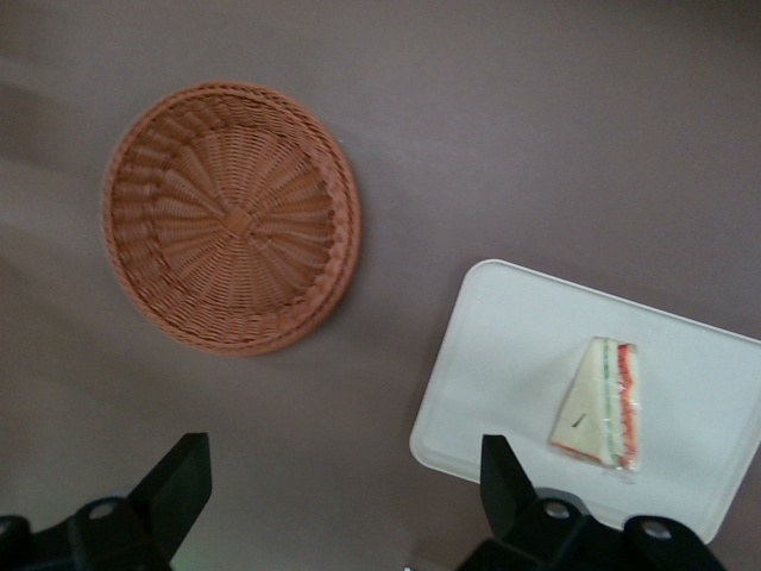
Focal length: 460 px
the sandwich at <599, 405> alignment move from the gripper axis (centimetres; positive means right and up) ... [24.2, -12.0]
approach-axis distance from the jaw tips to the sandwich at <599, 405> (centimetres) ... 30.5
